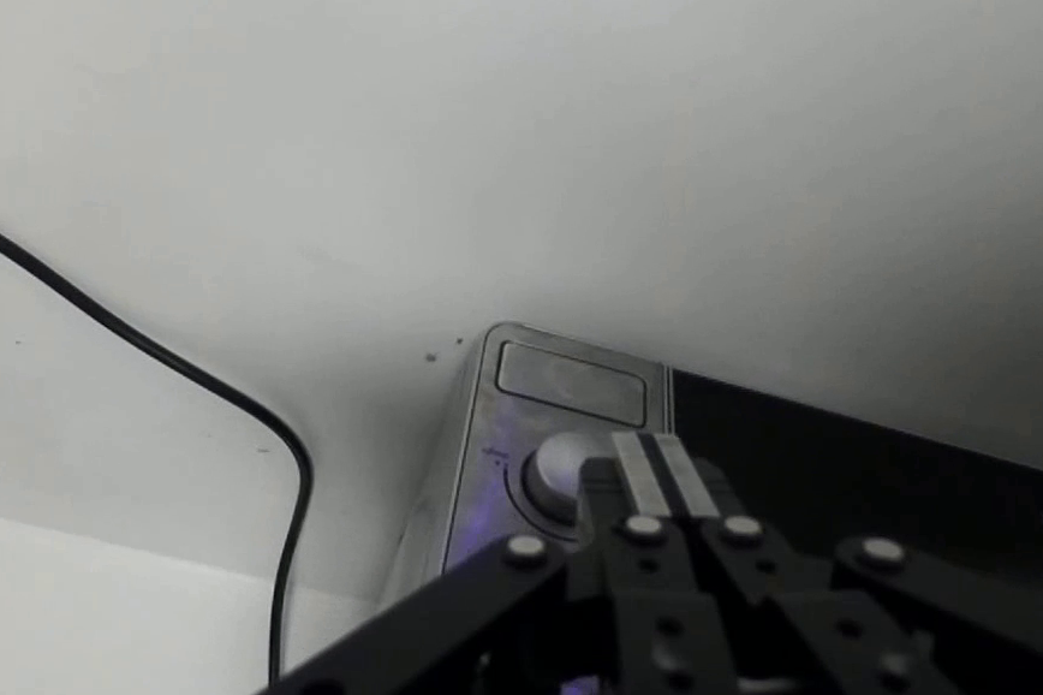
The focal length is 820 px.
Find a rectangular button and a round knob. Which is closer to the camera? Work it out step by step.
Rectangular button: at (573, 385), depth ≈ 31.6 cm
Round knob: at (558, 469), depth ≈ 27.5 cm
Depths: 27.5 < 31.6
Closer: round knob
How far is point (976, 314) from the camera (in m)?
0.317
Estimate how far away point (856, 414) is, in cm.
36.7
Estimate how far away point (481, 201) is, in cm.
30.5
